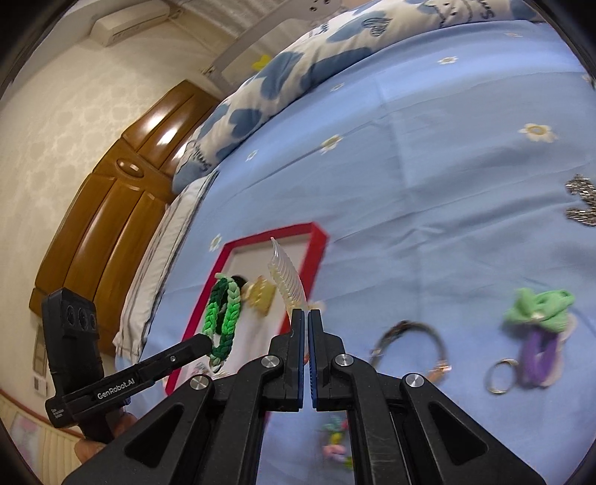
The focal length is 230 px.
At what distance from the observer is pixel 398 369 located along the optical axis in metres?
0.144

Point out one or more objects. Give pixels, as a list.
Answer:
- silver chain [585,196]
- clear hair comb [287,274]

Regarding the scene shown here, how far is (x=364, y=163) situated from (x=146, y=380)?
1.095ft

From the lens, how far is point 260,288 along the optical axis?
264mm

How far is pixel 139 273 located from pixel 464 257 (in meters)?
1.002

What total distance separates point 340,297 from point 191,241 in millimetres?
565

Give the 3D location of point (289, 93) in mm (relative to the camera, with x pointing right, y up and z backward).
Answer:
(-47, 563, -653)

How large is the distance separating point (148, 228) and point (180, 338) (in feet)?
2.697

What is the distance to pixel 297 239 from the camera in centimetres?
29.6

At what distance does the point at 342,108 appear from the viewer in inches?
16.47

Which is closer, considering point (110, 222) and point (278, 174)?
point (278, 174)

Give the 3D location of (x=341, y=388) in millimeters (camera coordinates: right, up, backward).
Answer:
(14, -47, -70)

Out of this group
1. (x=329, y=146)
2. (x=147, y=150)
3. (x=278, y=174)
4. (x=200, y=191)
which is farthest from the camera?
(x=147, y=150)

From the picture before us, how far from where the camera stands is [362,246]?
227mm

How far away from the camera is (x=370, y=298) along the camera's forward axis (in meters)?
0.192

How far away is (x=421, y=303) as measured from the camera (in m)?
0.159

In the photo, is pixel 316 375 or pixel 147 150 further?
pixel 147 150

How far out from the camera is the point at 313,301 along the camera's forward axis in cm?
23.2
